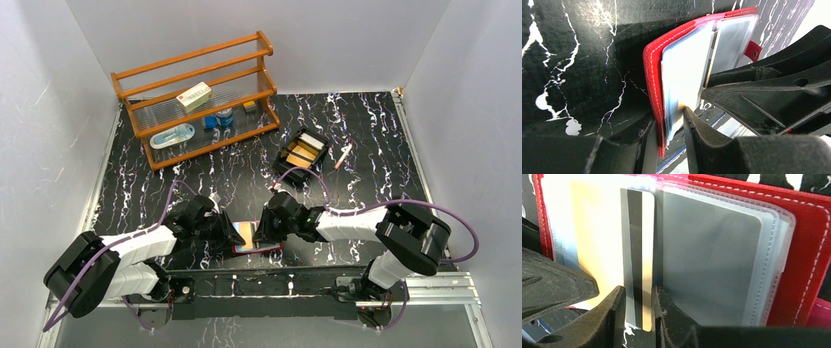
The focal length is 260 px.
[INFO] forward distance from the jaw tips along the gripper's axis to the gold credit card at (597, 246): 0.9 inches.
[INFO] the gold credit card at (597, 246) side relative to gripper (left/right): Left.
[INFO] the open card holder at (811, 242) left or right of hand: Right.
